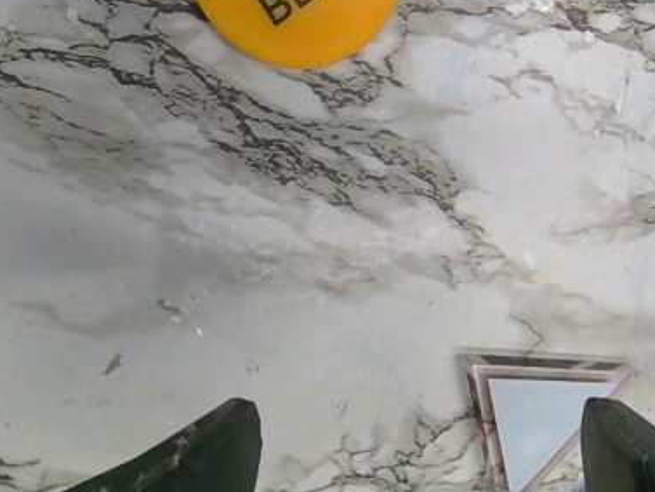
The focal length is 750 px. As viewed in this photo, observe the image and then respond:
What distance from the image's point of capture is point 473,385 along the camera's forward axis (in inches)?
9.20

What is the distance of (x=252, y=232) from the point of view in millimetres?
193

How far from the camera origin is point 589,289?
23.5 cm

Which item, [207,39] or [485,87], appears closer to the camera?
[207,39]

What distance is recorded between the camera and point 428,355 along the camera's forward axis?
224 mm

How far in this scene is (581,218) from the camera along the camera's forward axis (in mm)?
223

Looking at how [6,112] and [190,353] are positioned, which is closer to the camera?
[6,112]

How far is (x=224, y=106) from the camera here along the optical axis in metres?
0.180

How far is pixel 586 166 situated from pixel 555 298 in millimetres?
43

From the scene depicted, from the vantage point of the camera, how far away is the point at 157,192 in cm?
18.2

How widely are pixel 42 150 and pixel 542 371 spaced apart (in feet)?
0.519

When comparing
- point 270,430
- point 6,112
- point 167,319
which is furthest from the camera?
point 270,430

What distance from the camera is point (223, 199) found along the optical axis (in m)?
0.187

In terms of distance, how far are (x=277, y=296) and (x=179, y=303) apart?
0.024 m

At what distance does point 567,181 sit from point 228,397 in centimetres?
11.4

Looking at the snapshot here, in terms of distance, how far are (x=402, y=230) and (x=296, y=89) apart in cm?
4.7

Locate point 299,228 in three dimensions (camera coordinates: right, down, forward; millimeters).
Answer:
(-6, -4, 196)

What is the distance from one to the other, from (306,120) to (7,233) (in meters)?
0.070

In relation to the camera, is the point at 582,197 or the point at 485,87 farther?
the point at 582,197

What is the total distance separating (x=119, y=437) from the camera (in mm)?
202

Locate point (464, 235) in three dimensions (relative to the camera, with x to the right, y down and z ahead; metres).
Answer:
(0.039, -0.003, 0.212)

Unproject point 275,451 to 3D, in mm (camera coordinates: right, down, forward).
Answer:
(-15, 59, 219)

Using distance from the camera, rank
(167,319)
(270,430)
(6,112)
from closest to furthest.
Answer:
(6,112) < (167,319) < (270,430)
